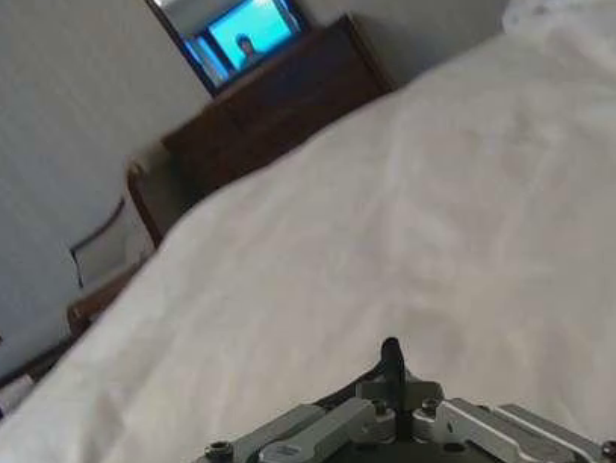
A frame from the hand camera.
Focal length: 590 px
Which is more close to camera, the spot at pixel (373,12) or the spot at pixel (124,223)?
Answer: The spot at pixel (373,12) sits closer.
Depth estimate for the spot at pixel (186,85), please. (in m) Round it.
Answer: Roughly 3.6 m from the viewpoint.
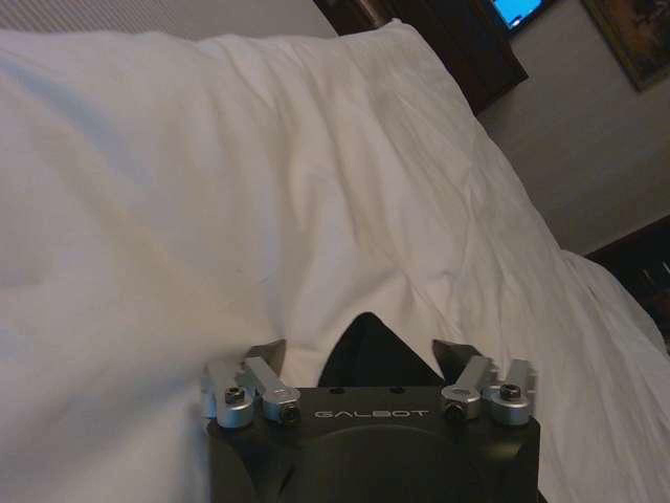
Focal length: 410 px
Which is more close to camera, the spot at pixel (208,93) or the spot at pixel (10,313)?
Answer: The spot at pixel (10,313) sits closer.
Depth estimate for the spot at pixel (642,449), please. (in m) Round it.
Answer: Roughly 0.7 m from the viewpoint.
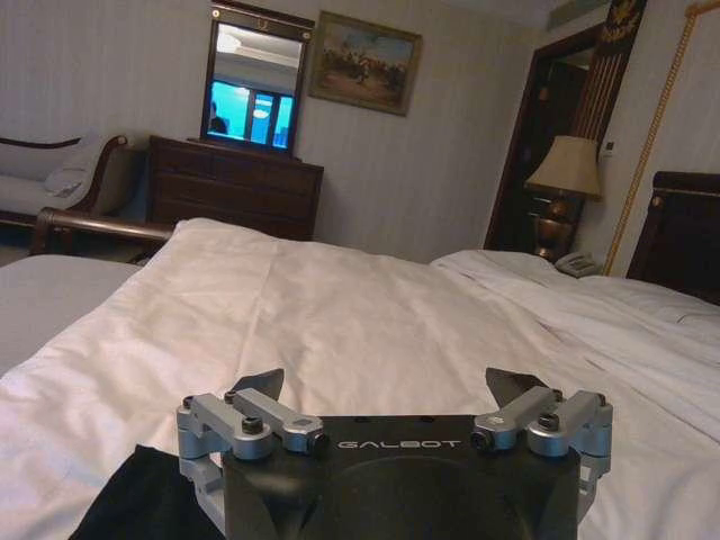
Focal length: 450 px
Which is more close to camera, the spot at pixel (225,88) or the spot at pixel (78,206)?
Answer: The spot at pixel (78,206) sits closer.
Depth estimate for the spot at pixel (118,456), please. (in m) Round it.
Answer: Roughly 0.5 m from the viewpoint.
